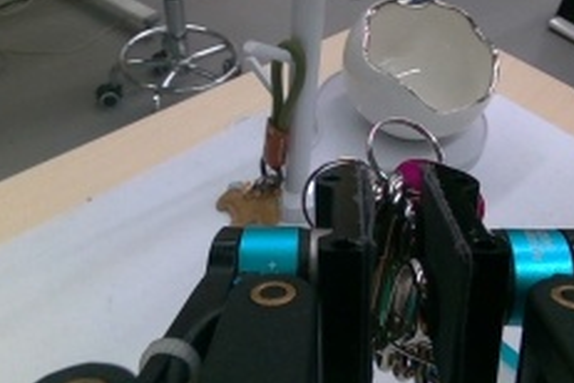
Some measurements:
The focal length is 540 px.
- I'm about to grab the egg-shaped white bowl at (418, 50). How wide is it?
- I'd put it at 134 mm.
- Checking: how far is the egg-shaped white bowl at (418, 50) from my camera right now?
- Looks like 500 mm.
